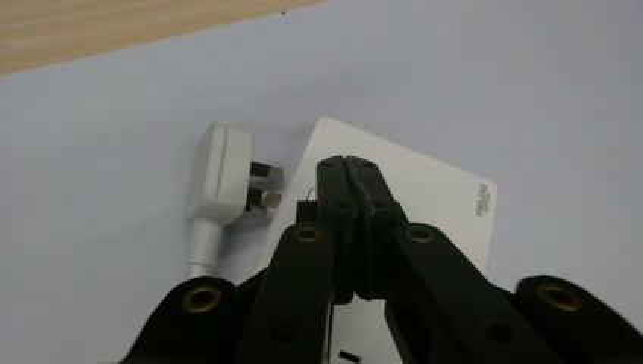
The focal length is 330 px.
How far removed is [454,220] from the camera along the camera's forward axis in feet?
0.441

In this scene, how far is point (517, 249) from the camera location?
0.158m

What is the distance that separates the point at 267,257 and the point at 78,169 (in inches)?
4.01

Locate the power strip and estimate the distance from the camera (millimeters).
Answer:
(446, 199), 137 millimeters

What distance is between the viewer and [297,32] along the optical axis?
0.187 metres

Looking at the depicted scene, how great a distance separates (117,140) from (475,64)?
198 mm

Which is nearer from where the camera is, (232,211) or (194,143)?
(232,211)

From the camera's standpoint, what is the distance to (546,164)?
0.177 m

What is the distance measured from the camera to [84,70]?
16.2 cm

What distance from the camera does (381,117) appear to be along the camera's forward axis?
0.574ft

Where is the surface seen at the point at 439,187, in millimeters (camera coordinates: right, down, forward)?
(49, 2, 139)

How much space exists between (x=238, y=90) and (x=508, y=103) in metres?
0.152

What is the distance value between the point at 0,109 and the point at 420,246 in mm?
192

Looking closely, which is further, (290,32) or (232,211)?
(290,32)

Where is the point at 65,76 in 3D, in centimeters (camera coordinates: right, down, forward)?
(-12.5, -5.2, 16.0)

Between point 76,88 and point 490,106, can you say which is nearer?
point 76,88

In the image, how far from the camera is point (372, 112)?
17.5cm

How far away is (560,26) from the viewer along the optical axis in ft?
0.709

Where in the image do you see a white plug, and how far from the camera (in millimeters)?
[222, 178], 119 millimeters
